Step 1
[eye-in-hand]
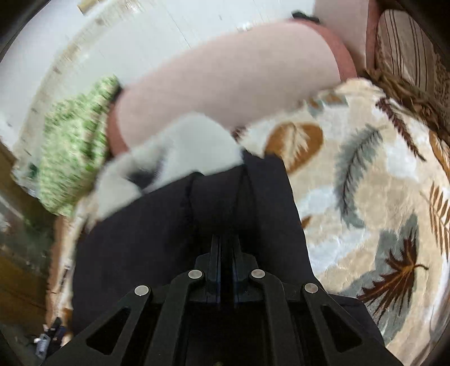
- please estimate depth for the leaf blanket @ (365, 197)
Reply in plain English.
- 17.9 centimeters or so.
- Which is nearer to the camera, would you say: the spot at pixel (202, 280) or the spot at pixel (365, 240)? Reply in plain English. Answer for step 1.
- I'd say the spot at pixel (202, 280).
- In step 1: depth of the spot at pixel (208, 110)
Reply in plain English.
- 37.8 centimeters, roughly.
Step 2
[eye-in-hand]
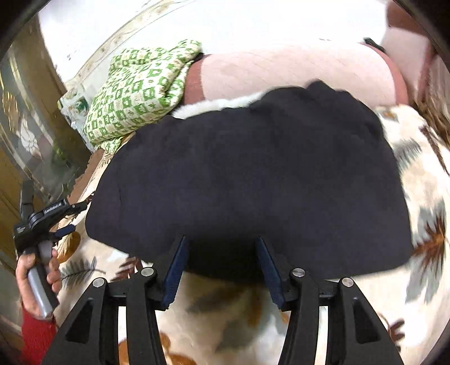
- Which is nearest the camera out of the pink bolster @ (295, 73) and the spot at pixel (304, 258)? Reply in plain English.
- The spot at pixel (304, 258), it seems.
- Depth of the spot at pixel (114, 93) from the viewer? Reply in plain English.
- 43.6 centimeters.
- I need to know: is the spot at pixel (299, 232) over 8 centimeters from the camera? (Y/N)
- Y
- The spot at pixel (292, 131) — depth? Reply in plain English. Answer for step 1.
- I'd say 30.9 centimeters.
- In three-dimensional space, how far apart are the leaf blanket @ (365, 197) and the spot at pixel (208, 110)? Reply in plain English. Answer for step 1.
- 36.8 centimeters or so.
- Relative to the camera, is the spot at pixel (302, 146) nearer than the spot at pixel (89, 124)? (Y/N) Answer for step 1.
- Y
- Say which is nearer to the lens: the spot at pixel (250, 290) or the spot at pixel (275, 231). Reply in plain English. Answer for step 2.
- I'd say the spot at pixel (275, 231).
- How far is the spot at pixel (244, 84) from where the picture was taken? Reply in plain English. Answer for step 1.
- Looks like 34.5 centimeters.
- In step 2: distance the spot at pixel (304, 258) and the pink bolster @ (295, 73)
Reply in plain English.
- Just about 46.1 centimeters.
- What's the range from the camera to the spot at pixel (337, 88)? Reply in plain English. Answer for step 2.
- Somewhere near 33.4 centimeters.
